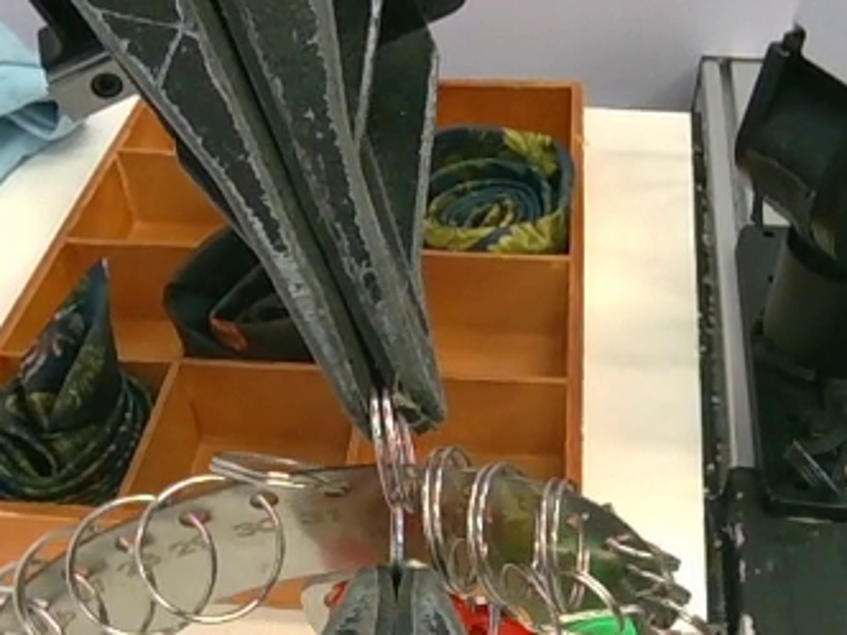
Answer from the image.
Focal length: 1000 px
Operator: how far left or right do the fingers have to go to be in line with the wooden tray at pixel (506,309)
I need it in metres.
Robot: 0.050 metres to the right or so.
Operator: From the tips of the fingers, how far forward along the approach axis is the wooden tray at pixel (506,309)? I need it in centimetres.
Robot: Approximately 27.9 centimetres.
